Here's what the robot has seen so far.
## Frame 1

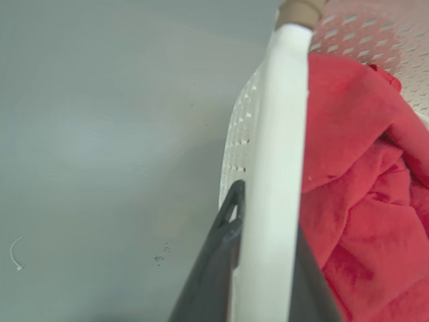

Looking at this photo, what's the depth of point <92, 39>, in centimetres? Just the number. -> 38.6
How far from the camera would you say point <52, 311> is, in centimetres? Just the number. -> 35.0
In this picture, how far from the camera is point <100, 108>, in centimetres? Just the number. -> 38.2
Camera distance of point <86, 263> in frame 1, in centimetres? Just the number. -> 36.0
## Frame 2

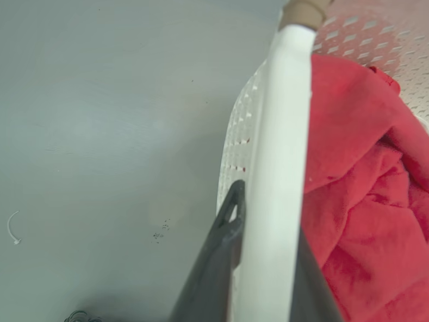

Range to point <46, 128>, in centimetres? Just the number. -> 36.0
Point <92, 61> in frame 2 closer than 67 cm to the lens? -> Yes
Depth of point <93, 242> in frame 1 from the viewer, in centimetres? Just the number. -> 36.3
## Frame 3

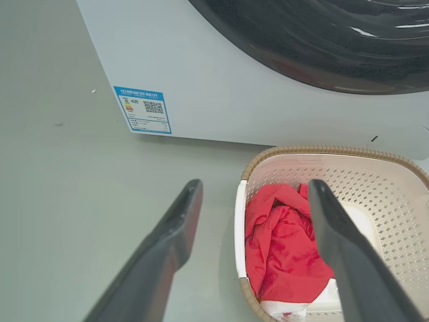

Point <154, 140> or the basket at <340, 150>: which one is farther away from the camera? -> point <154, 140>
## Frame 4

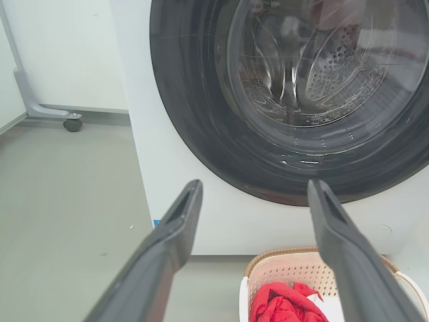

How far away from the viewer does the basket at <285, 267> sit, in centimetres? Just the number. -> 50.8
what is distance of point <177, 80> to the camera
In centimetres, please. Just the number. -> 39.4
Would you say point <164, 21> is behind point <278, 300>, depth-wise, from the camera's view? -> No
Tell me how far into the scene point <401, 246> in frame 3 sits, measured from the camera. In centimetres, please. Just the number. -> 38.3
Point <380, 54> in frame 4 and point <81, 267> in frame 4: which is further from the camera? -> point <81, 267> in frame 4
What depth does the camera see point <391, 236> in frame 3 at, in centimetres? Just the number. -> 40.5
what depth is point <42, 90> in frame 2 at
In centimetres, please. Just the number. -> 36.1
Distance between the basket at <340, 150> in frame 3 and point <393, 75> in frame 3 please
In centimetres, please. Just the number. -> 12.4
